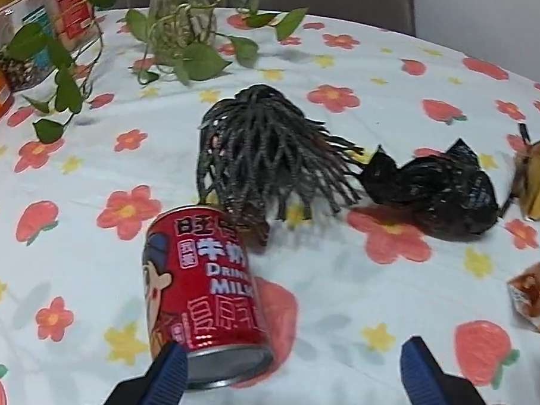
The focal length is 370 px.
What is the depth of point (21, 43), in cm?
28.2
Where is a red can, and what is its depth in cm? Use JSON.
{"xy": [200, 286], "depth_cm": 17.0}
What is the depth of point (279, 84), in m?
0.38
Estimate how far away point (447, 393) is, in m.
0.08
